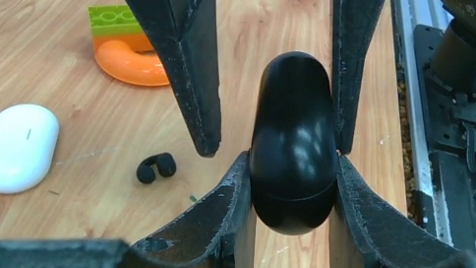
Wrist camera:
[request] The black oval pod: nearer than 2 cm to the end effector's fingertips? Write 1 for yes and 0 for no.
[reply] 0
